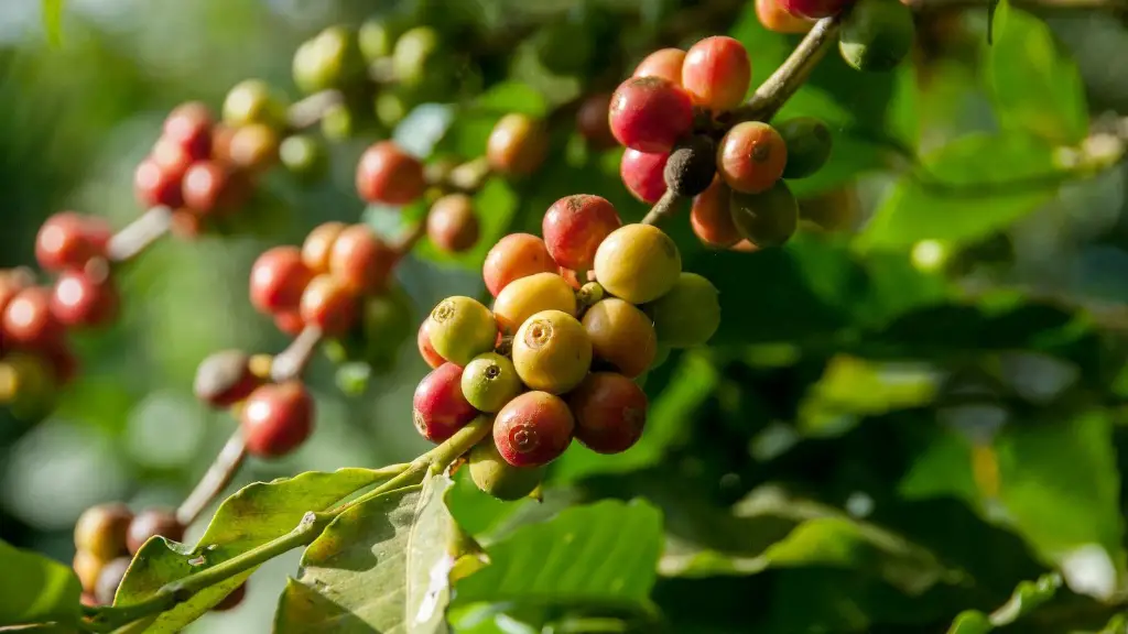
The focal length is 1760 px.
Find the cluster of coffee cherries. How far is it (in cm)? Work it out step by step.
Position in the image: (560, 341)
Edges: (431, 440), (670, 239)
Apparent size = √((670 - 431)² + (440 - 239)²) = 312 px
Actual size ≈ 5.0 cm
Distance = focal length × actual size / apparent size = 1760 × 5.0 / 312 = 28.2 cm
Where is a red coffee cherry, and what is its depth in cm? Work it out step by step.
Position in the image: (577, 229)
Edges: (553, 260), (605, 198)
Apparent size = √((605 - 553)² + (260 - 198)²) = 81 px
Actual size ≈ 1.3 cm
Distance = focal length × actual size / apparent size = 1760 × 1.3 / 81 = 28.2 cm
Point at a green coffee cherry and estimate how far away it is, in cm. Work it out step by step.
Position in the image: (501, 472)
Edges: (469, 456), (533, 490)
Apparent size = √((533 - 469)² + (490 - 456)²) = 72 px
Actual size ≈ 1.2 cm
Distance = focal length × actual size / apparent size = 1760 × 1.2 / 72 = 29.3 cm
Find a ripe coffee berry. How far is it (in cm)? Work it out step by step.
Position in the image: (650, 115)
Edges: (609, 110), (693, 118)
Apparent size = √((693 - 609)² + (118 - 110)²) = 84 px
Actual size ≈ 1.4 cm
Distance = focal length × actual size / apparent size = 1760 × 1.4 / 84 = 29.3 cm
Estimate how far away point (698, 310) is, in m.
0.287
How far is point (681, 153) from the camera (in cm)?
28.6
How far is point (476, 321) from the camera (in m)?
0.280
